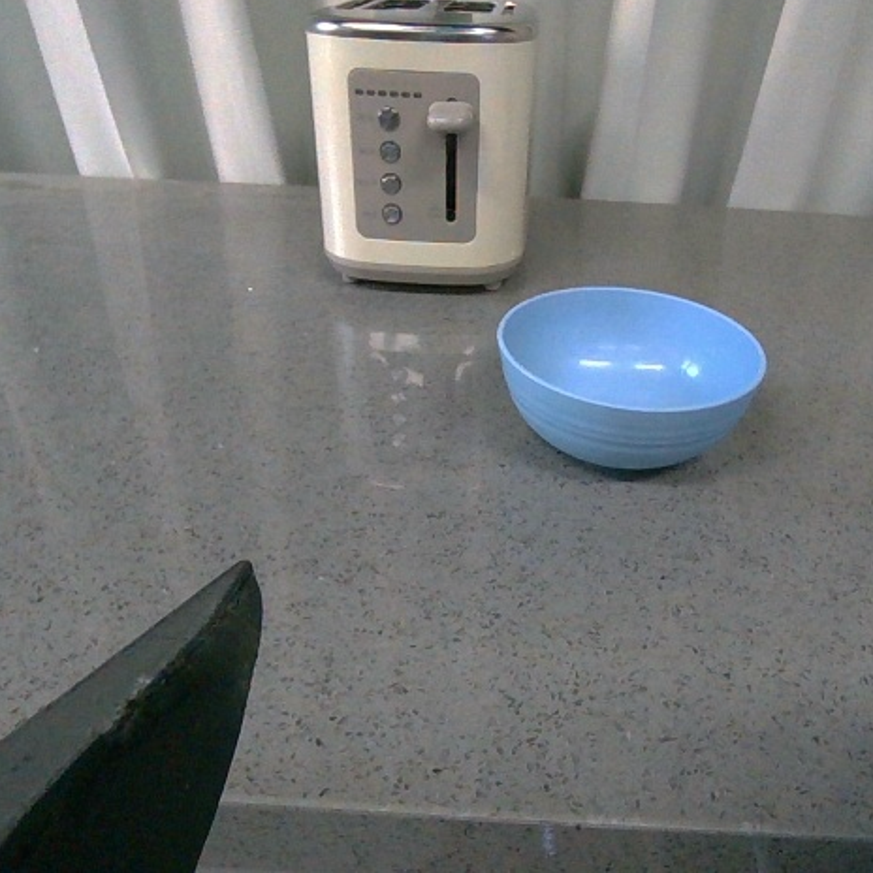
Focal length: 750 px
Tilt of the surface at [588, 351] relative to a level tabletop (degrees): 64
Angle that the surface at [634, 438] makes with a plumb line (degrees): 14
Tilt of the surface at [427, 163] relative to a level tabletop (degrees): 88
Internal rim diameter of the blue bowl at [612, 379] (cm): 13.3
